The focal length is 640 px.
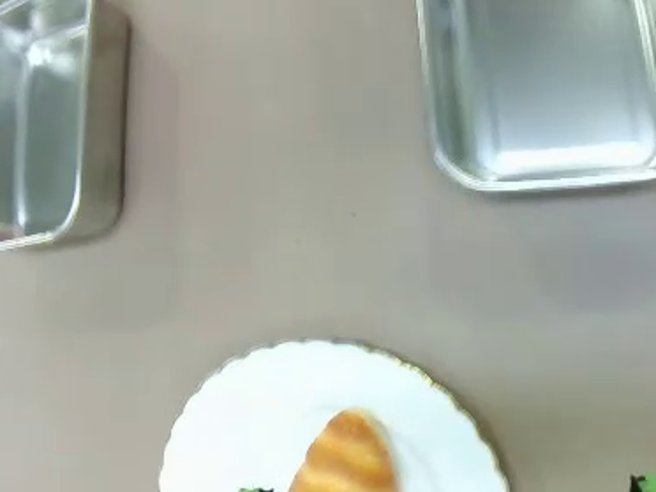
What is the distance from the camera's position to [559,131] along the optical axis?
330 mm

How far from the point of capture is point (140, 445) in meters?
0.407

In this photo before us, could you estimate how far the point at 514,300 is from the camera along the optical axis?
0.330m

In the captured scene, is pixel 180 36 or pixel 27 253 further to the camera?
pixel 27 253

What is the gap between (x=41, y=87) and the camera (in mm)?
464

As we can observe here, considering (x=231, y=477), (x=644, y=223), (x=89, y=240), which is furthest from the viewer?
(x=89, y=240)

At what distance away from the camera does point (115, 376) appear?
418mm

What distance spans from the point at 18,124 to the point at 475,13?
35.3cm

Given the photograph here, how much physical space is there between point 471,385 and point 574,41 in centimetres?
20.3

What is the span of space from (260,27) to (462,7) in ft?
0.428

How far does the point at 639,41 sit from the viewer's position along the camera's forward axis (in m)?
0.315

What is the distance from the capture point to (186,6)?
42.3cm

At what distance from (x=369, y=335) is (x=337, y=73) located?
15.8 cm

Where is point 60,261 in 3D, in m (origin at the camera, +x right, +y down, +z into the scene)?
(-0.197, 0.007, 0.443)

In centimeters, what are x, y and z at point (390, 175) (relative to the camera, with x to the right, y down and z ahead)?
(3.5, -4.0, 36.0)

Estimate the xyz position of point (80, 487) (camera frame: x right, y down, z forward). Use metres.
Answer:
(-0.189, 0.171, 0.425)

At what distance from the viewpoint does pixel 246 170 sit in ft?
1.290

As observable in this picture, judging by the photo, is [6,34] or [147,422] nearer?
[147,422]

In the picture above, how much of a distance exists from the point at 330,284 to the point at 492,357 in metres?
0.101

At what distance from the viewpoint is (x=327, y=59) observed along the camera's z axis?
14.98 inches

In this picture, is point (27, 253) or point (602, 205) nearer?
point (602, 205)

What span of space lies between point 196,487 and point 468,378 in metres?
0.185

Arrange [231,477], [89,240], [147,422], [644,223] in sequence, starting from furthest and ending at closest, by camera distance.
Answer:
[89,240] > [147,422] > [231,477] > [644,223]
